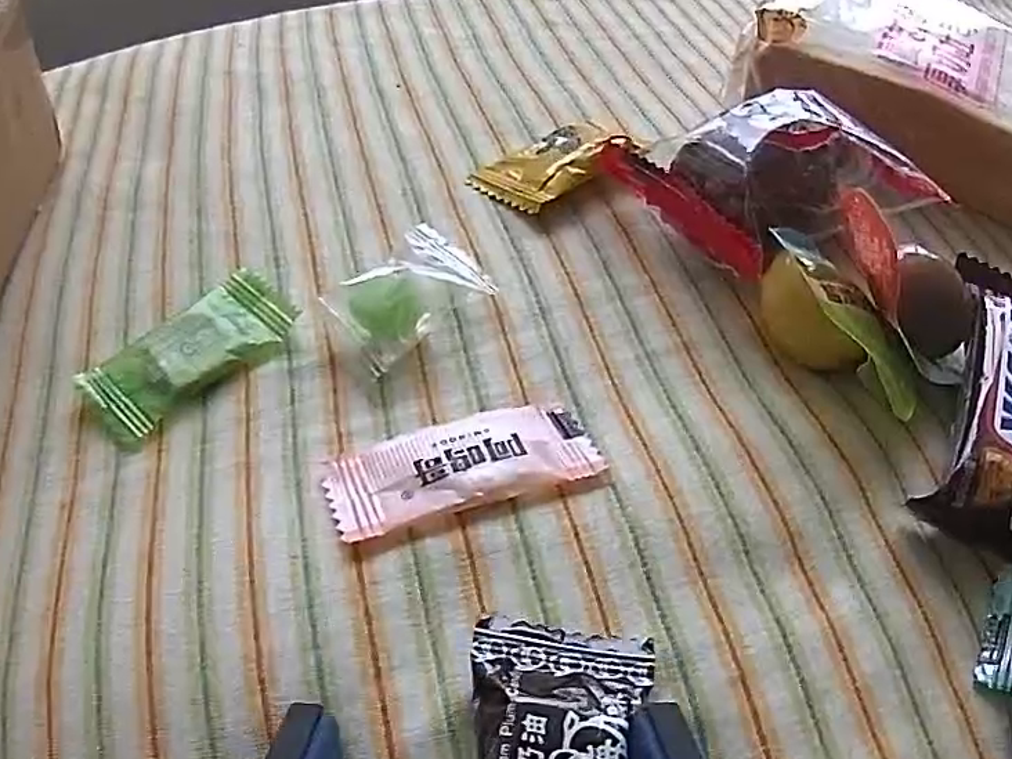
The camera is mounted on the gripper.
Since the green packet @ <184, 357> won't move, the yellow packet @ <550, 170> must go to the left in the image to meet it.
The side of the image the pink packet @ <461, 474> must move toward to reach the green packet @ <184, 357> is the left.
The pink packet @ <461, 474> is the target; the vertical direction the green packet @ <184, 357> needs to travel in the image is down.
